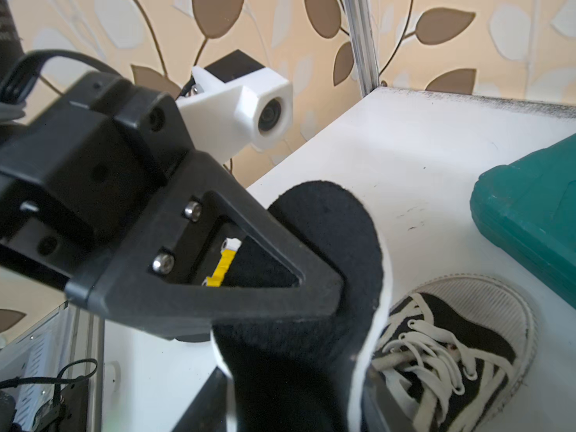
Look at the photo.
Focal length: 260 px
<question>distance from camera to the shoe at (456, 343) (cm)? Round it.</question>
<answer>18 cm, roughly.</answer>
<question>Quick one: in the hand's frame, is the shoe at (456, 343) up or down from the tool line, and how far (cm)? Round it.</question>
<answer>It's 6 cm down.</answer>
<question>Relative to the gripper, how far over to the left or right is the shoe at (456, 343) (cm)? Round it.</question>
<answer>12 cm right.</answer>
